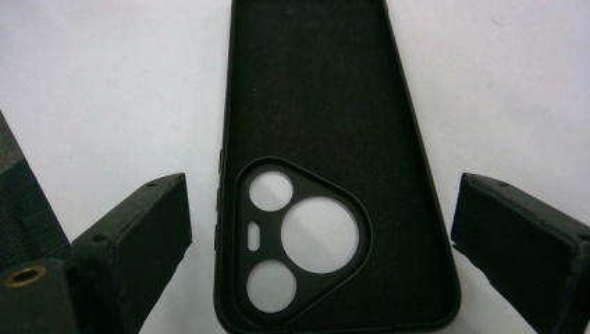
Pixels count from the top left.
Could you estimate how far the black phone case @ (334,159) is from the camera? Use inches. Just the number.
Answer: 5.0
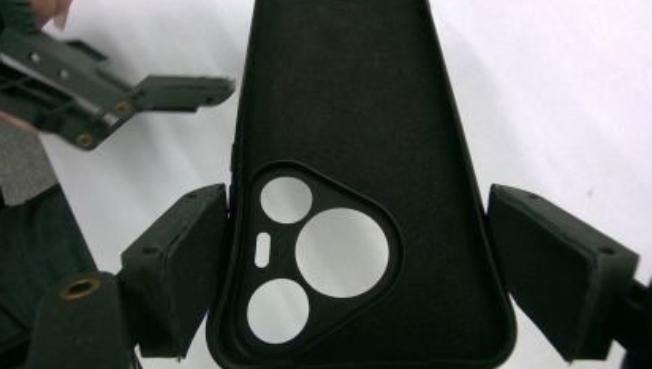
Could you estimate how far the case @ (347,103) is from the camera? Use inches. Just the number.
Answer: 5.1
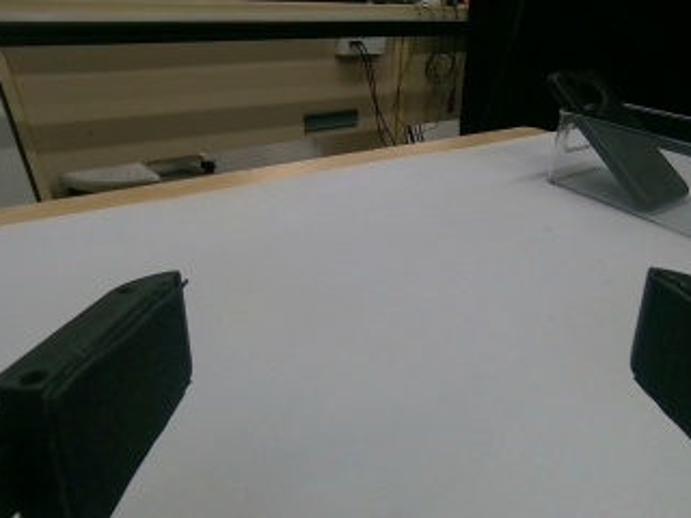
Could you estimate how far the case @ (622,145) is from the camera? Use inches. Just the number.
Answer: 15.9
